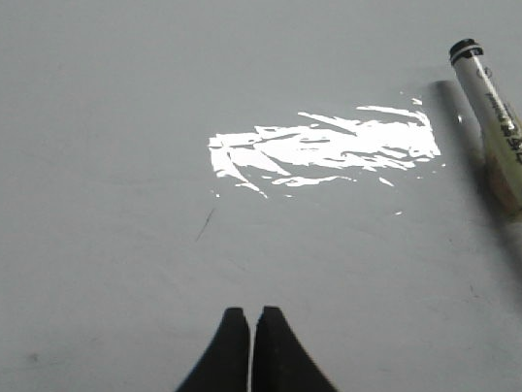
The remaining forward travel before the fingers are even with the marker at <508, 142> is 11.1 centimetres.
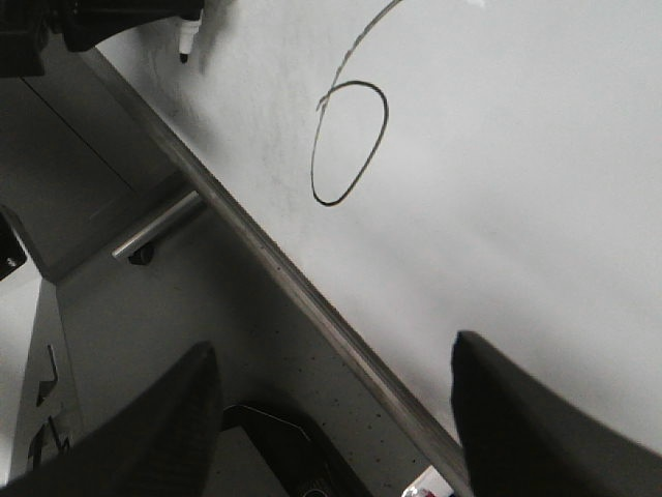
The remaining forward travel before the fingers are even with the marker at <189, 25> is 22.3 centimetres.
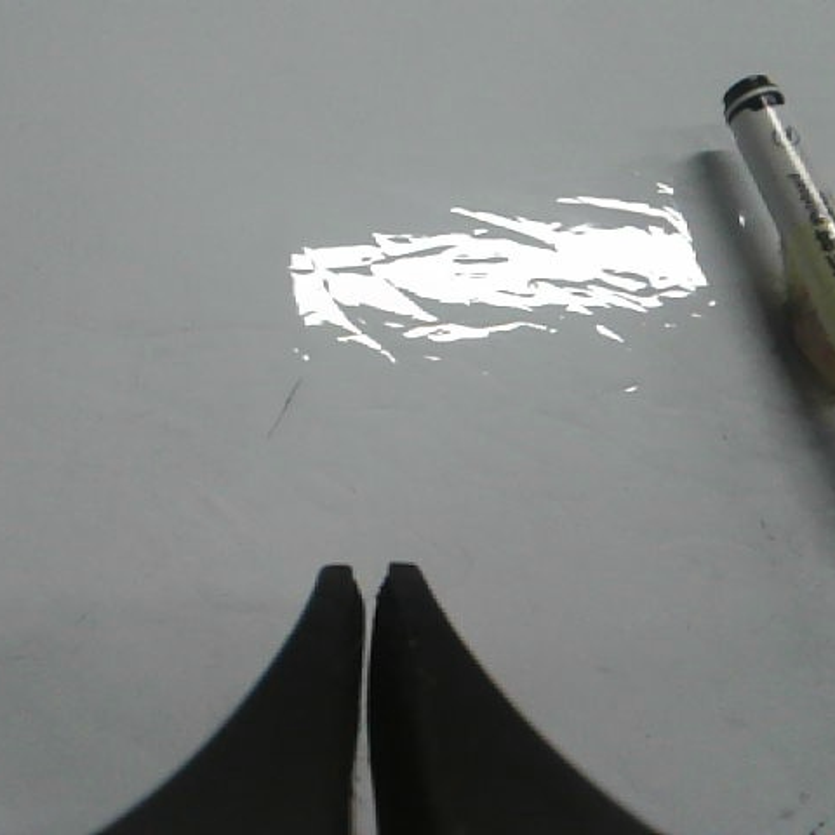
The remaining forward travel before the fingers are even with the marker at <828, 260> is 11.2 centimetres.
